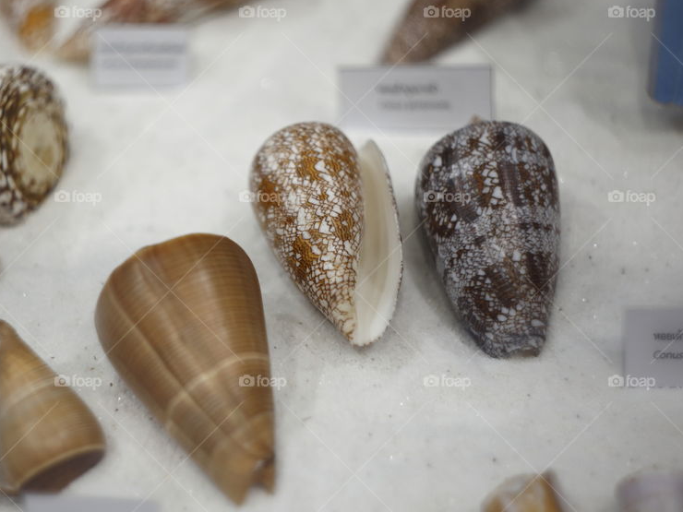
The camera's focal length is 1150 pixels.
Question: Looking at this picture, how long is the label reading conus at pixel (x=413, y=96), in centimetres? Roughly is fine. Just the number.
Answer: 5

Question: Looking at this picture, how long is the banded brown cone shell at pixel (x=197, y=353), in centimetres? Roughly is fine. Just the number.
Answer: 7

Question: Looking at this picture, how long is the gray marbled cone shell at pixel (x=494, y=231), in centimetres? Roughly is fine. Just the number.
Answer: 7

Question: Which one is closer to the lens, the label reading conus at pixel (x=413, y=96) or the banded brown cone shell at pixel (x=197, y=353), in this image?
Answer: banded brown cone shell

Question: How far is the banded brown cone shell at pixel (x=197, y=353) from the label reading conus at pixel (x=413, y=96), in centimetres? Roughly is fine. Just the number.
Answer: 13

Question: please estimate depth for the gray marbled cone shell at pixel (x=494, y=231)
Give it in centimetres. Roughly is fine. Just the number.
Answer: 34

